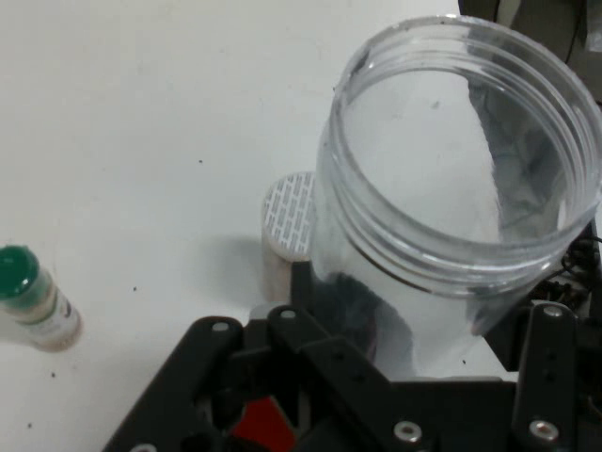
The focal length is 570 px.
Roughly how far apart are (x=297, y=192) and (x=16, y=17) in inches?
17.03

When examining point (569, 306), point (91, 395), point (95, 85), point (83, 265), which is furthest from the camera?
point (569, 306)

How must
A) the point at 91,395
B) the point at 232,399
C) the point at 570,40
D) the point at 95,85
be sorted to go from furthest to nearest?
the point at 570,40 → the point at 95,85 → the point at 91,395 → the point at 232,399

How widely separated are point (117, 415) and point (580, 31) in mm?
1428

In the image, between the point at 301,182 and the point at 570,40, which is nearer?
the point at 301,182

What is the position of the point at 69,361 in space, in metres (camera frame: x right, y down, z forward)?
(-0.179, 0.105, 0.441)

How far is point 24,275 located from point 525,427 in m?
0.346

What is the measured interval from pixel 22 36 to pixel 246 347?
0.587 metres

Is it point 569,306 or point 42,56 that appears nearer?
point 42,56

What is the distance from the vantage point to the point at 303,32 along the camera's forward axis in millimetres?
631

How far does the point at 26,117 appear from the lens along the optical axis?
1.813ft

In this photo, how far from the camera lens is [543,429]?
0.096 meters

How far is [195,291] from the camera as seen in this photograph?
474 mm

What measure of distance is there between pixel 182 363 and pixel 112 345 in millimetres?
353

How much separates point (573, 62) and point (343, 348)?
147.5 cm

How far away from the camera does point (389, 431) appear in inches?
3.67

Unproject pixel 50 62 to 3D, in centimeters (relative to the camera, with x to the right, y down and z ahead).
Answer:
(-25.7, -16.7, 58.9)

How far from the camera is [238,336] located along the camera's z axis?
14.0 cm

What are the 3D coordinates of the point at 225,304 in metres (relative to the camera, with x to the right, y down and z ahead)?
(-0.063, 0.066, 0.470)

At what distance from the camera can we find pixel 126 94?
0.574m

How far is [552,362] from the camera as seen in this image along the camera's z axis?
0.389 feet

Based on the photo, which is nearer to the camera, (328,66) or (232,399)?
(232,399)

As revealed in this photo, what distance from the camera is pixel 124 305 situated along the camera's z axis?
465 millimetres
